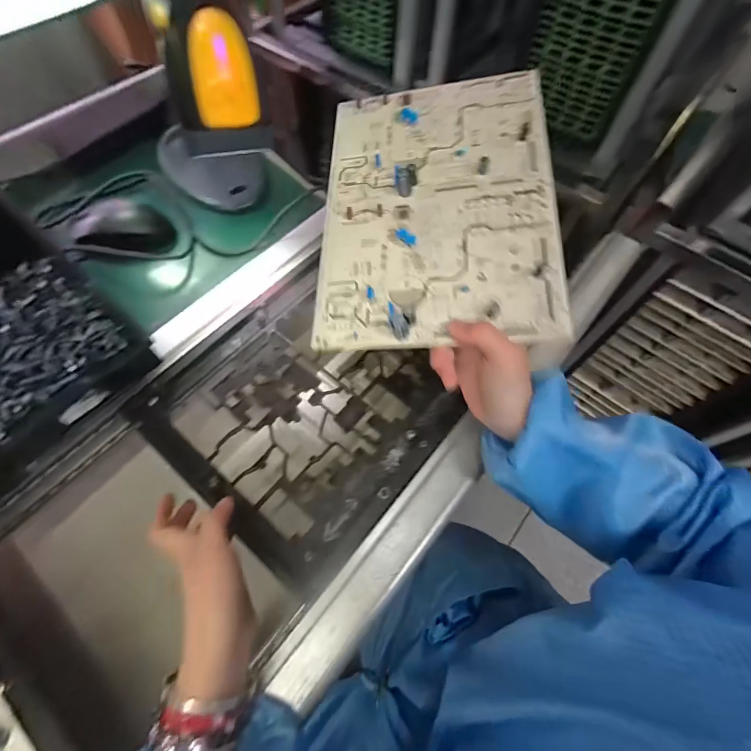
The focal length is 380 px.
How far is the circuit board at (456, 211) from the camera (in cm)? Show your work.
Edges: (441, 85), (441, 345)
Actual size ≈ 23.3 cm
Apparent size = 345 − 85 = 260 px
Distance = focal length × actual size ÷ apparent size = 380 × 23.3 ÷ 260 = 34.1 cm
